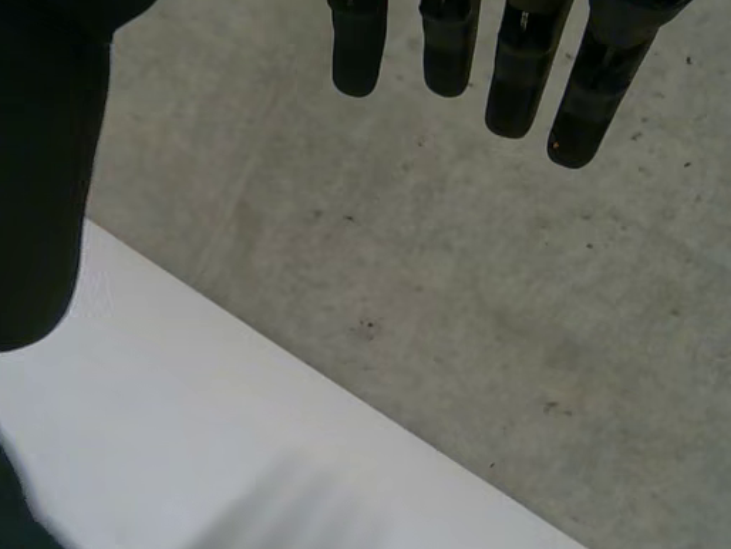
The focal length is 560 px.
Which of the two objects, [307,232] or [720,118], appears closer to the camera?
[720,118]

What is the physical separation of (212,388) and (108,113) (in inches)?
15.79

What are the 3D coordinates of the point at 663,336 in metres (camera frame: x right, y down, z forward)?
(0.282, 0.059, 0.541)

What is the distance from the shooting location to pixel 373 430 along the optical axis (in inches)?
22.26

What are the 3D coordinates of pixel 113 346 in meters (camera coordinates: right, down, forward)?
(-0.207, 0.059, 0.447)

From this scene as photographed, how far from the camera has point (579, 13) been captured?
0.531 metres

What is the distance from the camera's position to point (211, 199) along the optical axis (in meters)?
0.645

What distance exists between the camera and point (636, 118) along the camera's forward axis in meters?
0.531

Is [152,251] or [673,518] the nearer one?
[673,518]

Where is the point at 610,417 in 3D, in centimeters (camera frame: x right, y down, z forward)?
(24.2, 14.1, 55.9)

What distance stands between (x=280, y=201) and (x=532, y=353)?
0.313 meters

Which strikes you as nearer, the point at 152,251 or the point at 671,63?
the point at 671,63

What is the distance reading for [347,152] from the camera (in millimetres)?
601

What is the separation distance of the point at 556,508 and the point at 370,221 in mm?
355

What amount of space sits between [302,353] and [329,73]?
307 mm

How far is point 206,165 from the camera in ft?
2.108

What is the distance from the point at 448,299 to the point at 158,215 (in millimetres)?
357

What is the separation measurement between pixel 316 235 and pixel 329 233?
15 mm

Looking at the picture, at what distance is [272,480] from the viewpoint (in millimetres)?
398

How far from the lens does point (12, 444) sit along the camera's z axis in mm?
298

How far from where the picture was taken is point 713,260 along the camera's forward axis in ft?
1.724
